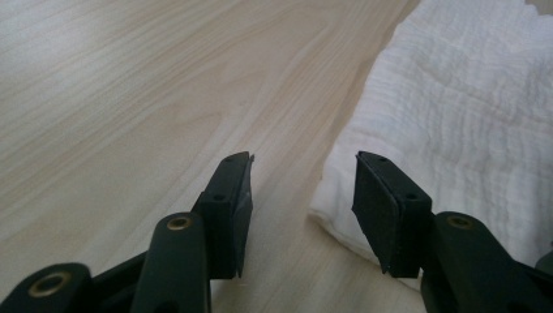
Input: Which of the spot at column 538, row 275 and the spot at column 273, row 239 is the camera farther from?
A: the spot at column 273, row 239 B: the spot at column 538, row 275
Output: A
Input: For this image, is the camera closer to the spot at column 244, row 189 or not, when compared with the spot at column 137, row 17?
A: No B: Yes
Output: B
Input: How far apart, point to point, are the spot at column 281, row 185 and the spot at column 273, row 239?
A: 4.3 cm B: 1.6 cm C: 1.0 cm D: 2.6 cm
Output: D
